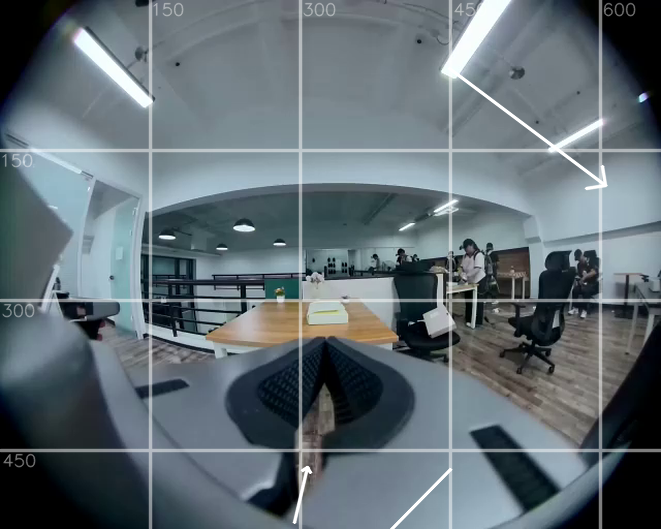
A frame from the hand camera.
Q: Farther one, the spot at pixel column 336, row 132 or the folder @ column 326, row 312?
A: the spot at pixel column 336, row 132
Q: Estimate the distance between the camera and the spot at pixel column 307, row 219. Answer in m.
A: 6.27m
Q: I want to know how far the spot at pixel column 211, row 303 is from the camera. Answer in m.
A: 5.74m
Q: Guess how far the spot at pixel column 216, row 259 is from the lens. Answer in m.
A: 6.28m
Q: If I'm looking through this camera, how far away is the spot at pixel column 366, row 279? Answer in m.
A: 1.71m
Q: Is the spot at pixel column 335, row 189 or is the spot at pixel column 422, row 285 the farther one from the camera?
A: the spot at pixel column 335, row 189
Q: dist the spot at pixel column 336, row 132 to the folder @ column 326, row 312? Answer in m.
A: 2.35m
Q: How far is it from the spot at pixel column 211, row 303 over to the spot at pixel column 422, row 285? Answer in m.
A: 7.59m
